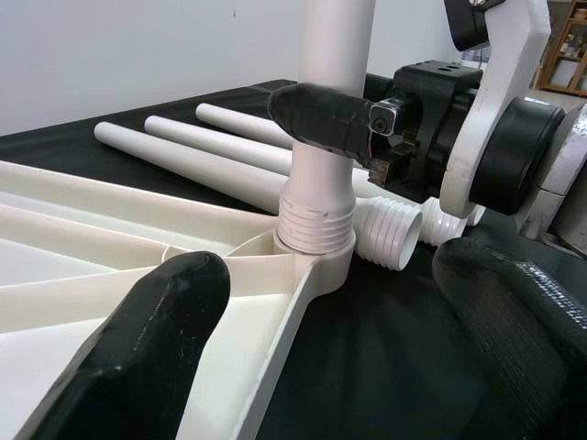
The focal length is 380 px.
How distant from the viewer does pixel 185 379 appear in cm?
7.3

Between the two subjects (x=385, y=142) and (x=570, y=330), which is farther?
(x=385, y=142)

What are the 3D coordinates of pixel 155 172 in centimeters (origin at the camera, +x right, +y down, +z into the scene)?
(-15.1, -4.8, 39.7)

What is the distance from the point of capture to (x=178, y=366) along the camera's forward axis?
0.227 feet

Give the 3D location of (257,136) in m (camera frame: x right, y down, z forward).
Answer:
(-0.048, -0.100, 0.455)

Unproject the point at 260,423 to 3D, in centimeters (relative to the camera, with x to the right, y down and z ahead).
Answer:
(-1.8, 10.0, 18.0)

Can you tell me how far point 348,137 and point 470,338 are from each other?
10.0cm

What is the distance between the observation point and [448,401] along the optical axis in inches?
7.75

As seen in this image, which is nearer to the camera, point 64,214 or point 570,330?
point 570,330

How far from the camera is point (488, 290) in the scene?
7.7 cm

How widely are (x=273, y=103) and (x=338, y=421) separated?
0.164 m

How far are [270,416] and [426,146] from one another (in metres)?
0.149

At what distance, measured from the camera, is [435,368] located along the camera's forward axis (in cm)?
21.3

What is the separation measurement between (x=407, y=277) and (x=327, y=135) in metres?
0.148

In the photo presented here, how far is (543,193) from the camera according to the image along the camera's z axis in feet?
0.427

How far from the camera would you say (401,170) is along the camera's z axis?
0.162 metres

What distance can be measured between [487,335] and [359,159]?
0.340ft

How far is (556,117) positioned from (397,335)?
0.151 metres

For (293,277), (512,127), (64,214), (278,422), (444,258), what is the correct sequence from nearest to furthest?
(444,258) → (512,127) → (278,422) → (293,277) → (64,214)

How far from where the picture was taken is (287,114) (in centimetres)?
18.1

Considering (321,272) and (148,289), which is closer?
(148,289)

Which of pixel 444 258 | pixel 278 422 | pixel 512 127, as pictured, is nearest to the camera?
pixel 444 258

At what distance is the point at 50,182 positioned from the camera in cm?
31.8
